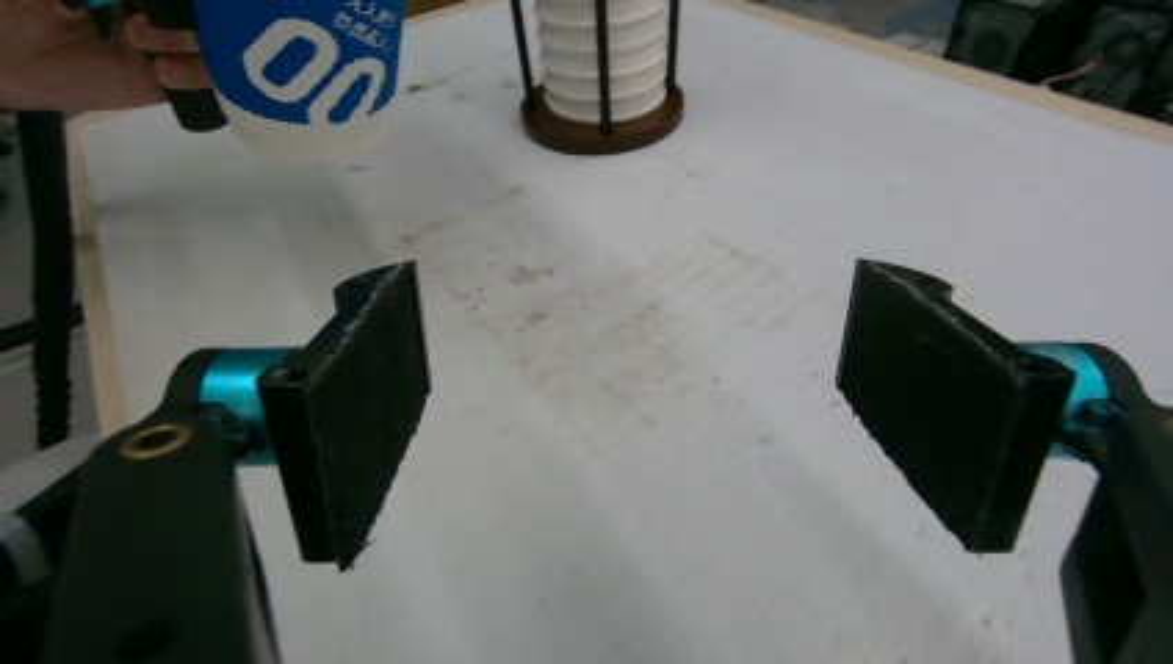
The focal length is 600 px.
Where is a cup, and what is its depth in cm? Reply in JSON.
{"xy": [300, 53], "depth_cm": 17.9}
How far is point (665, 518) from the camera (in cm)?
19.6
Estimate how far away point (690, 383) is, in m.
0.235
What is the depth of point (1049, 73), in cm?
139.8
